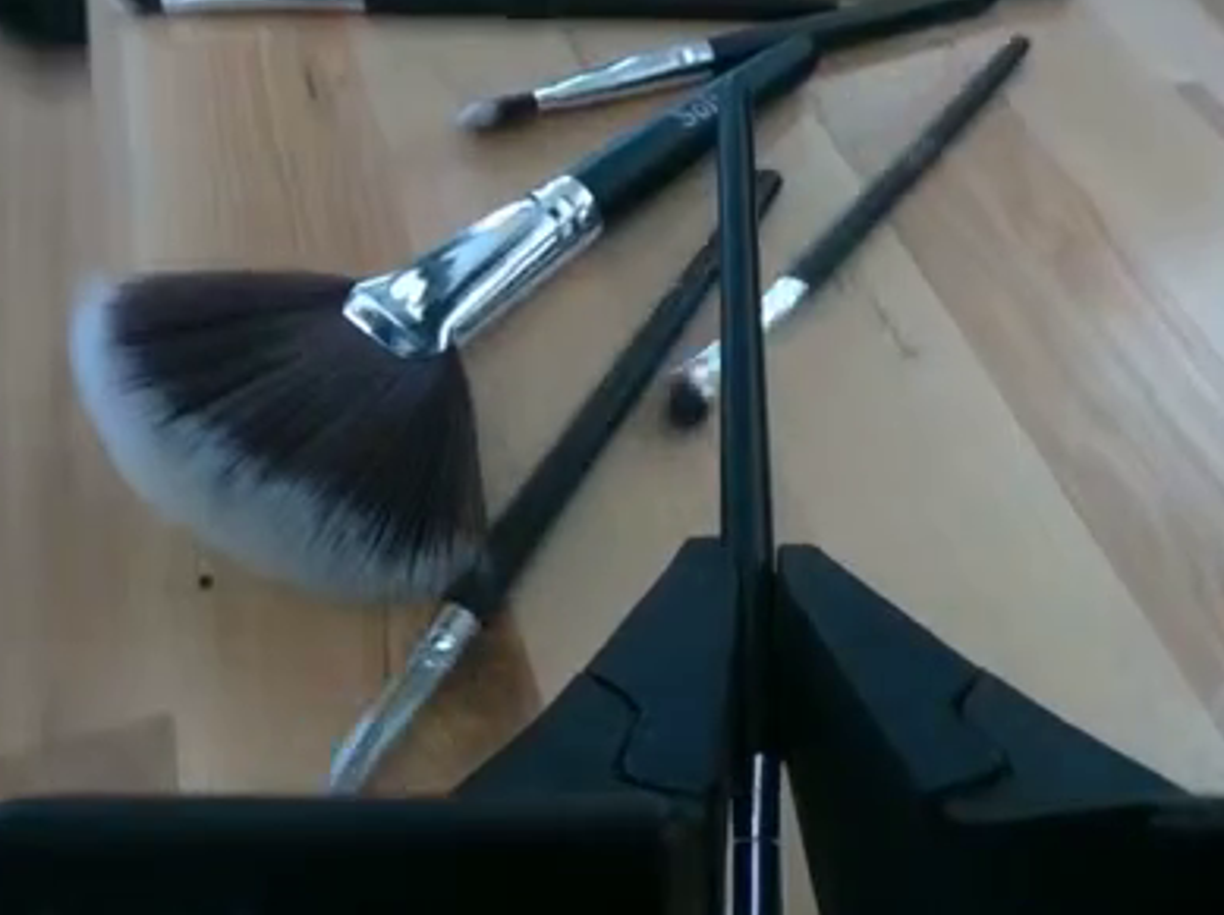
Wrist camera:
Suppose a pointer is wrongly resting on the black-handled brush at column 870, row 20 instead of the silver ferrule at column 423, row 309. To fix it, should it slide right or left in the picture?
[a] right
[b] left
b
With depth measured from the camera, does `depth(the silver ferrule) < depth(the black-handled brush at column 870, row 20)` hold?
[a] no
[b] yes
b
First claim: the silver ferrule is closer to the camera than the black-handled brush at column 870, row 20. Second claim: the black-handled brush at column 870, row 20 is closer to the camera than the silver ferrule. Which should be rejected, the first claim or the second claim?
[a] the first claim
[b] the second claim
b
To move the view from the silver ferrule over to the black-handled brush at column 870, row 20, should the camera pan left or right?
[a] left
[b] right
b
